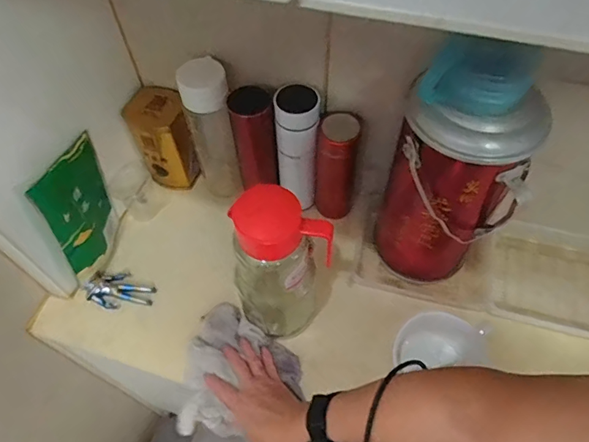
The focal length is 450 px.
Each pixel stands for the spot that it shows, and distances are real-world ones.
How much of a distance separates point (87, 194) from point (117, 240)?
0.138 metres

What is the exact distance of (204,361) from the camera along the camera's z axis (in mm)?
631

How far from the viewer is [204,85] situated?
24.46 inches

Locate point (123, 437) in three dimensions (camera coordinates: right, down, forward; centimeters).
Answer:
(-44.1, 55.7, 114.7)

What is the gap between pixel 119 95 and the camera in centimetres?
71.0

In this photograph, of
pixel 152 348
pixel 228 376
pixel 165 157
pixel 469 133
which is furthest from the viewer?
pixel 165 157

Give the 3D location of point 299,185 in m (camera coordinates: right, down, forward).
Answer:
(0.008, -0.058, 0.735)

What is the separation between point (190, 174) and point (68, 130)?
0.735 feet

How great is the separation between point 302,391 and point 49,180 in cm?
44.9

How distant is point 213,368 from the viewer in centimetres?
62.2

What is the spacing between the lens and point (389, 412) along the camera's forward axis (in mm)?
401

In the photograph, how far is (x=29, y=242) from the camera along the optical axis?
58.3cm

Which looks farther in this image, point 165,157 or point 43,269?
point 165,157

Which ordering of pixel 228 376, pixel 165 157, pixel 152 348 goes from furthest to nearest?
1. pixel 165 157
2. pixel 152 348
3. pixel 228 376

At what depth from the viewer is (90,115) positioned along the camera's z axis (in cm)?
66.4

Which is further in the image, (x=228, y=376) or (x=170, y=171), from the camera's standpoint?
(x=170, y=171)

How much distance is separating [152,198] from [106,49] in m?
0.258

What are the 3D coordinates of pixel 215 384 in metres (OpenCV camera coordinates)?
(-0.106, 0.221, 0.601)

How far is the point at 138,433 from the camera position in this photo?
3.894ft

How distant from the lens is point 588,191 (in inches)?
25.82

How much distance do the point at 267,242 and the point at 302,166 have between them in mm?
245

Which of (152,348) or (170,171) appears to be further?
(170,171)

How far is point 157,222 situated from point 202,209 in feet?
0.276
